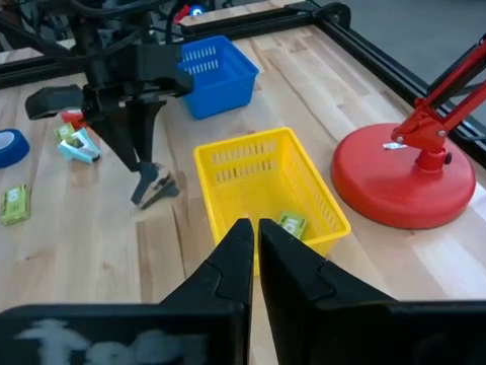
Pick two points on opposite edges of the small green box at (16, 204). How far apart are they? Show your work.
Physical size ≈ 3.3 cm
Edge pixels: (1, 205), (29, 204)
Size in pixels = √((29 − 1)² + (205 − 204)²) = 28 px
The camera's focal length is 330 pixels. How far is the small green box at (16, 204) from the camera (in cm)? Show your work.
Distance = focal length × physical size / size in pixels = 330 × 3.3 / 28 = 38.9 cm
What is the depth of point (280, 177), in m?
0.384
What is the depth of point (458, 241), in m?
0.311
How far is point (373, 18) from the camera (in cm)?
244.0
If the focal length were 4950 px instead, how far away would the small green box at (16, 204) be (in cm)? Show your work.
Distance = focal length × physical size / size in pixels = 4950 × 3.3 / 28 = 583.4 cm
